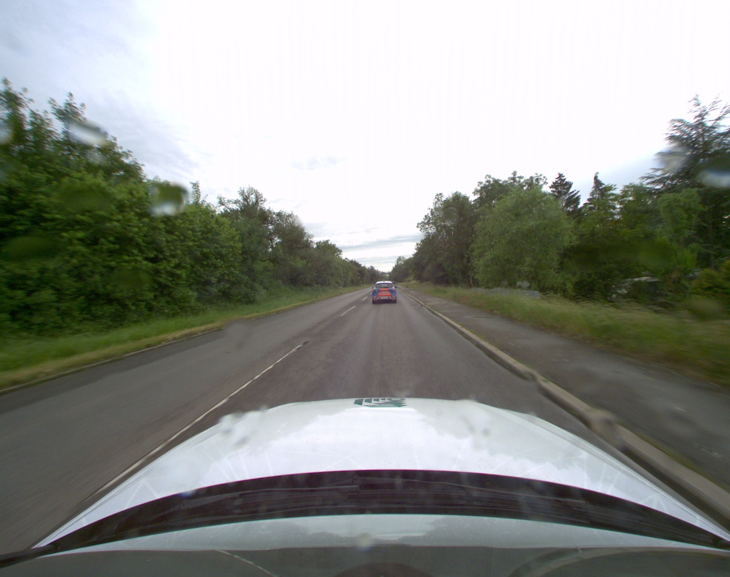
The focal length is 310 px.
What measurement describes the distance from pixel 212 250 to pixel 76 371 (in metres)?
12.3

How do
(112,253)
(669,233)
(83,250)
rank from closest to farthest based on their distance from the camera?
(83,250) → (112,253) → (669,233)

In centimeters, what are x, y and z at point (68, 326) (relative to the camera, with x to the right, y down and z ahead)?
(-973, 123, 1073)

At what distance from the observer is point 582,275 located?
16294mm

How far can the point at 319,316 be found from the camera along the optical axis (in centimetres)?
1483

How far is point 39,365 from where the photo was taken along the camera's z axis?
7208mm

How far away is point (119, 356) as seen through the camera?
7818 mm

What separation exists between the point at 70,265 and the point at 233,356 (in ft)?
26.8

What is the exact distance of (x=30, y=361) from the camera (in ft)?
25.7

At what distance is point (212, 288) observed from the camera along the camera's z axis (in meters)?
18.5

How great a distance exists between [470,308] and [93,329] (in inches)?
577

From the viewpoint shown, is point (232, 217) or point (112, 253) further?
point (232, 217)

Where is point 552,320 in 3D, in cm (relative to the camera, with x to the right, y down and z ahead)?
(513, 86, 842)

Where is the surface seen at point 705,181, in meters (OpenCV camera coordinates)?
(21.09, -6.51, 18.51)

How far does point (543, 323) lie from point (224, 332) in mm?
10218

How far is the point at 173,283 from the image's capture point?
15.7 meters

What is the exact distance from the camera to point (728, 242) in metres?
17.9

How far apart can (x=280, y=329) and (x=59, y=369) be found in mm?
5521

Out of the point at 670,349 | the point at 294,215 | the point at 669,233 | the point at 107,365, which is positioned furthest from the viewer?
the point at 294,215

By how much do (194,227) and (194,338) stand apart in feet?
29.4

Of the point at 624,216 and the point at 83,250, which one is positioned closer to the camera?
the point at 83,250

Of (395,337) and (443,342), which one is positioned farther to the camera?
(395,337)

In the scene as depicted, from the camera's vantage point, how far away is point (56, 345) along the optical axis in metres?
8.41
